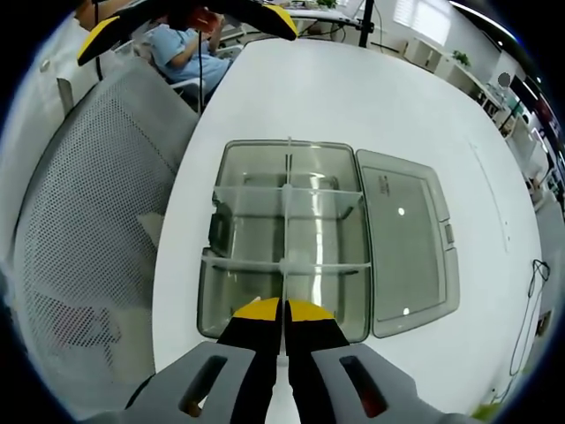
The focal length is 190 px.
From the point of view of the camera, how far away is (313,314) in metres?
0.087

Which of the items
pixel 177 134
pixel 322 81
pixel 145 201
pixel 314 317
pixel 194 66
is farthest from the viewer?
pixel 194 66

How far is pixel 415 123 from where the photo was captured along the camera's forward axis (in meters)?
0.246

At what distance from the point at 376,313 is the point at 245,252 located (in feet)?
0.404

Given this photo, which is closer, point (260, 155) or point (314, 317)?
point (314, 317)

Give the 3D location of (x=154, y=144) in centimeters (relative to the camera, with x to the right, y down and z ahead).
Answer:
(-17.4, -9.7, 19.7)

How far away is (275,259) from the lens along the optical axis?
0.164m

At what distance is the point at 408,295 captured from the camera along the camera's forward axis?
123 millimetres

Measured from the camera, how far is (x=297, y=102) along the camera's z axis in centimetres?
25.2

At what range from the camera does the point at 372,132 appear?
0.228 m

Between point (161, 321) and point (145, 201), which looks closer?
point (161, 321)

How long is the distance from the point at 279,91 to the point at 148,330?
0.396 meters

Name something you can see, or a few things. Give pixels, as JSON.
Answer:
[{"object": "clear divider", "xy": [285, 221]}]

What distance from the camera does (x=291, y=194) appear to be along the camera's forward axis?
14.0cm

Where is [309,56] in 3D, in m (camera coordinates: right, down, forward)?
(0.068, -0.407, 0.346)

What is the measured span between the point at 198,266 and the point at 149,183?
0.135 meters

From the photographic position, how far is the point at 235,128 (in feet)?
0.757

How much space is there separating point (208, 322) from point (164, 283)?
86mm
